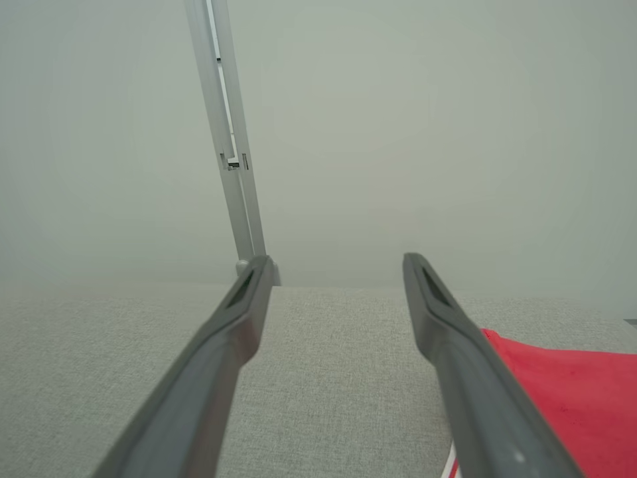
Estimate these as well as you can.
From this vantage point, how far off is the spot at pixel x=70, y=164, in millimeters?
794 millimeters
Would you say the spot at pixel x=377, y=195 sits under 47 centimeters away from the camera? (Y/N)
N
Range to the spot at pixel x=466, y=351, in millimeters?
73 millimeters
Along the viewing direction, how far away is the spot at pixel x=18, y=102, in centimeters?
74.5 centimeters
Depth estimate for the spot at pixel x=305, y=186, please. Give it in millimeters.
733 millimeters
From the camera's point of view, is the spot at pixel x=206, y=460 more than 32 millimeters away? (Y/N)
Y
